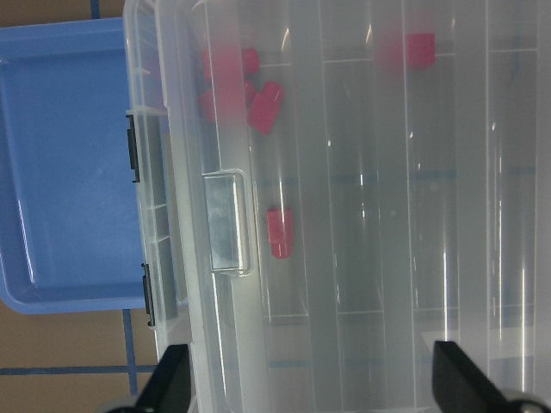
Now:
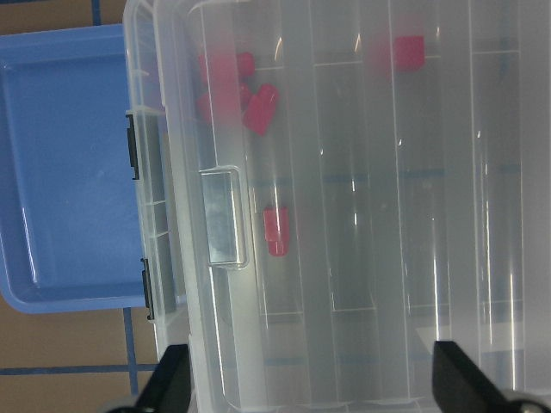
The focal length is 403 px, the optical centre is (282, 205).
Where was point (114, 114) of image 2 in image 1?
[114, 111]
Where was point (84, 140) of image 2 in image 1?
[83, 137]
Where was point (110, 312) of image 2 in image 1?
[109, 313]
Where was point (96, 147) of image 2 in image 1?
[95, 145]
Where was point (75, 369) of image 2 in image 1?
[73, 370]
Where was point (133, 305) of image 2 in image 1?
[133, 307]
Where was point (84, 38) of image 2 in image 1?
[83, 32]
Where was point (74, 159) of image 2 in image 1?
[72, 157]
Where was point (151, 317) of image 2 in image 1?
[152, 324]
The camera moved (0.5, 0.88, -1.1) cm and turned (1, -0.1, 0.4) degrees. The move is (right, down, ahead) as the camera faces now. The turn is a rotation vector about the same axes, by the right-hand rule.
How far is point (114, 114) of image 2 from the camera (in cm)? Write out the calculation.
In image 1: (114, 111)
Lens distortion: small
With the camera's turn undone = (114, 111) rotated by (-1, 0.1, -0.4) degrees = (115, 120)
Shift in y = 120 − 114 = 6 px, too small to triangulate
Depth by eye ≈ 47.8 cm
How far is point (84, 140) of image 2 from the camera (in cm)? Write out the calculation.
In image 1: (83, 137)
Lens distortion: small
With the camera's turn undone = (83, 137) rotated by (-1, 0.1, -0.4) degrees = (84, 146)
Shift in y = 146 − 140 = 6 px, too small to triangulate
Depth by eye ≈ 48.4 cm
